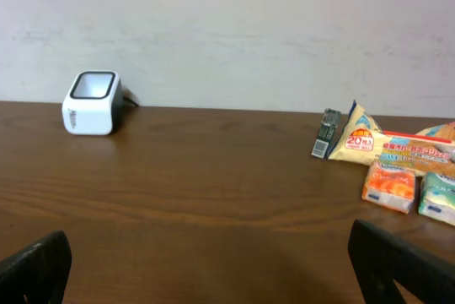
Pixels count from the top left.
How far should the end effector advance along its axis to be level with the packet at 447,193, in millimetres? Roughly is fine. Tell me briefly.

210 millimeters forward.

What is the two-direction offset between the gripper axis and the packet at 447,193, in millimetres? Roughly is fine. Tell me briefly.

Go 298 millimeters to the right and 114 millimeters down.

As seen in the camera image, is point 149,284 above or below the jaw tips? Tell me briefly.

In the camera image, point 149,284 is below the jaw tips.

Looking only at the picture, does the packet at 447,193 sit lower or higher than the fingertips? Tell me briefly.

In the picture, the packet at 447,193 appears higher than the fingertips.

